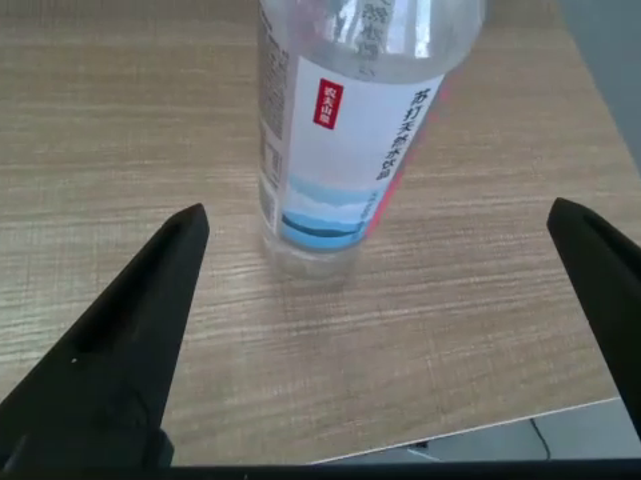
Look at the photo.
Input: How far into the scene is pixel (x=204, y=36), counting from the camera? Tell me briefly.
Output: 28.9 centimeters, roughly.
Input: Could you work out the distance between pixel (x=11, y=87) and pixel (x=15, y=172)? Tell me briefly.
Output: Straight line: 5.7 centimeters.
Input: What's the z-distance of pixel (x=464, y=314) from the camera? Tell me briefly.
Output: It's about 24.1 centimeters away.
Input: Does pixel (x=67, y=190) fall at a range of less than 14 centimeters from the camera? Return a boolean.
Output: false
Input: Find the depth of pixel (x=317, y=358). Tell me briefly.
Output: Estimated at 22.0 centimeters.
Input: Estimate the camera's range to pixel (x=15, y=172). Tell me briefly.
Output: It's roughly 23.3 centimeters from the lens.
Input: distance pixel (x=441, y=384) and pixel (x=464, y=314)
Tell me briefly.
Output: It's about 4.2 centimeters.
